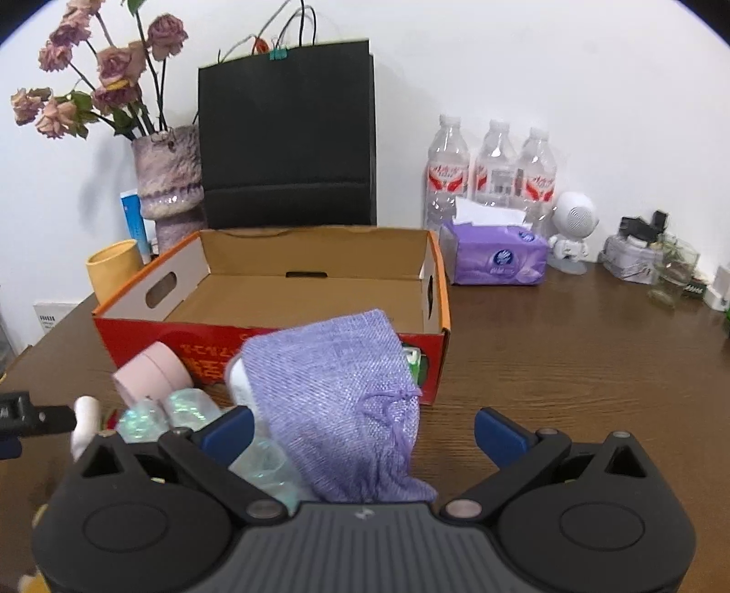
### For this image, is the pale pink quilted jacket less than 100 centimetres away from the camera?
not in view

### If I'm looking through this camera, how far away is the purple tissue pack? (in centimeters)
41.3

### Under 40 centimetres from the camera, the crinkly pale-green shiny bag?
yes

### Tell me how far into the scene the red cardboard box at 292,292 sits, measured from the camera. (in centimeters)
42.5

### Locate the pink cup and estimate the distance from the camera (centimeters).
153,373, 22.4 centimetres

